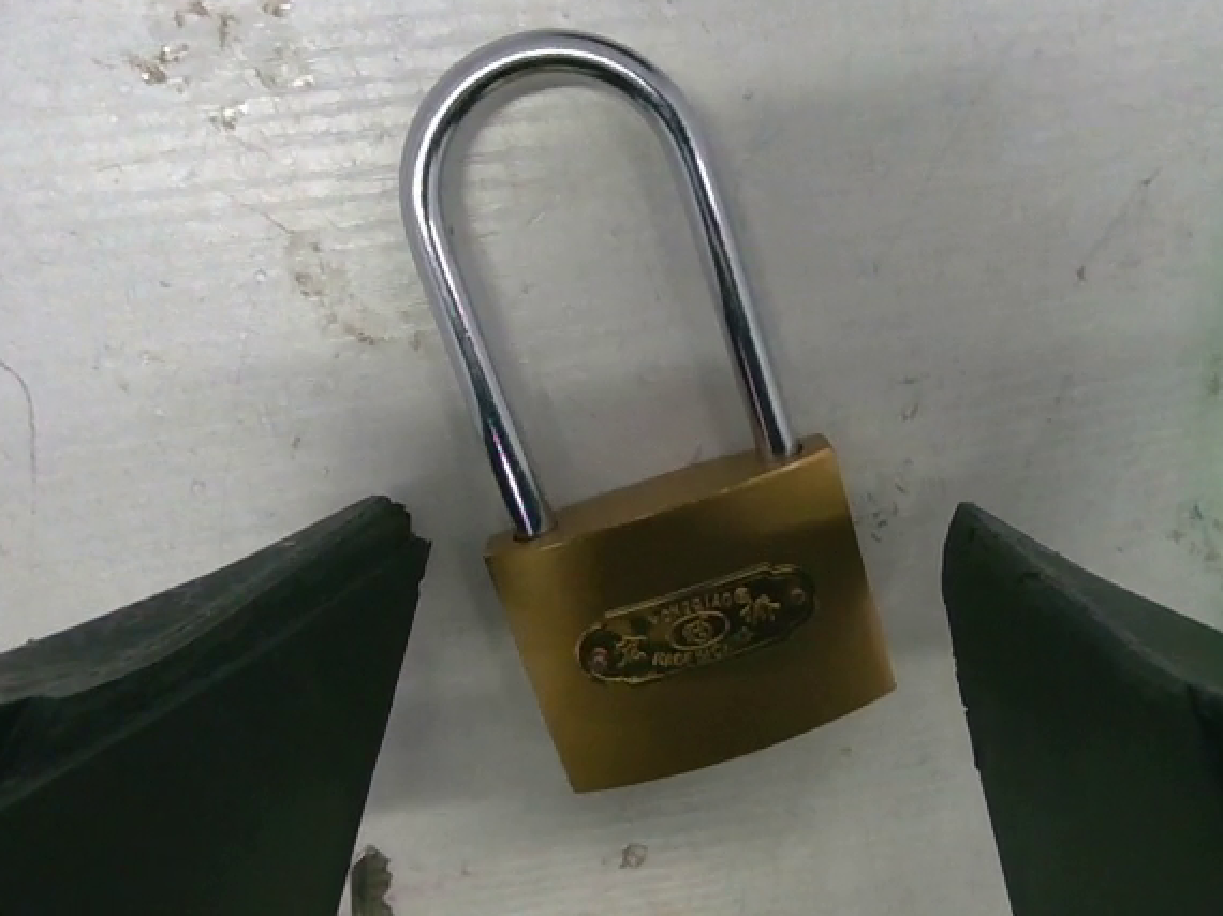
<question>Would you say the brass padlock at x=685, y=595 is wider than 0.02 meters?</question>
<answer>Yes.</answer>
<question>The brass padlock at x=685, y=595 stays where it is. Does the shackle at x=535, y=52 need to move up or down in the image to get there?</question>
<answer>Down.</answer>
